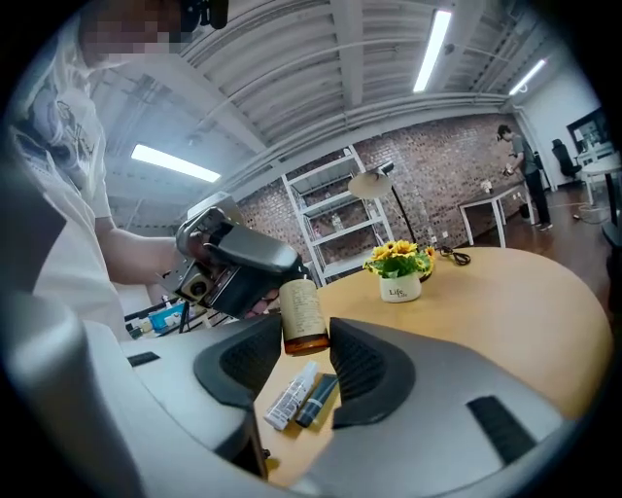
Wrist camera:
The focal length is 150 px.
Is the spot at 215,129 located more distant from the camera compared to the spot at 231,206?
Yep.
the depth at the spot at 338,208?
Somewhere near 2.37 meters.
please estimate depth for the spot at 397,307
Roughly 0.37 meters.
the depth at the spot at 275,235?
2.67 meters.
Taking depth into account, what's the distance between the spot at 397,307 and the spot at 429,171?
Roughly 2.78 meters.
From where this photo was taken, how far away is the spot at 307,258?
Maybe 2.52 meters.
